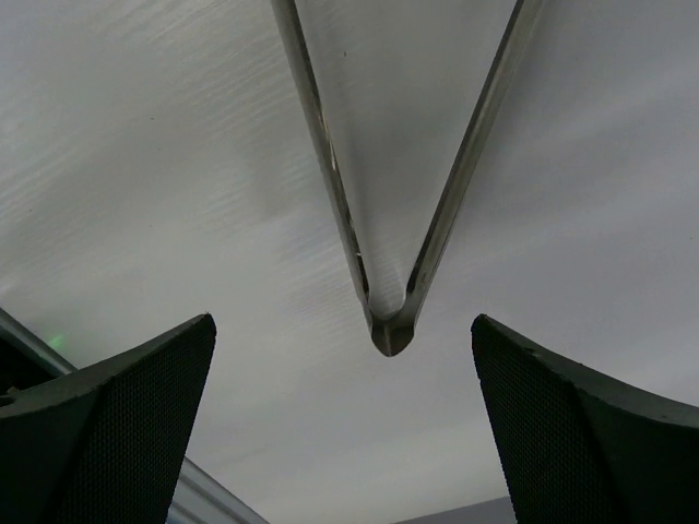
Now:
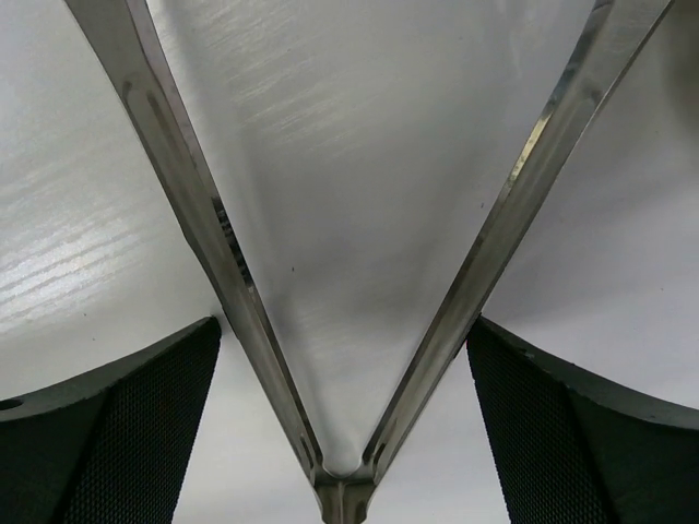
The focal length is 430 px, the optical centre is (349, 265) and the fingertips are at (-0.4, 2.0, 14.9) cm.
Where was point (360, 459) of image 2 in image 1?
[405, 293]
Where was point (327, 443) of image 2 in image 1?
[373, 275]
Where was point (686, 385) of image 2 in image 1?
out of view
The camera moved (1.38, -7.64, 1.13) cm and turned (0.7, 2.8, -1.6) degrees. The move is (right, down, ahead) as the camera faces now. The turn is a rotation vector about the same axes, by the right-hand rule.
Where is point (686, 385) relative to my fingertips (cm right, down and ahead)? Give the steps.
Same point in image 1: out of view, so can't triangulate
Estimated depth ≈ 16.6 cm
Right of the camera ≈ 13.2 cm
Down from the camera ≈ 4.7 cm
Offset = (right, down, depth) - fingertips = (13.2, 4.7, 16.6) - (-0.4, 2.0, 14.9) = (13.6, 2.7, 1.7) cm
Would the fingertips close on that exact spot? no
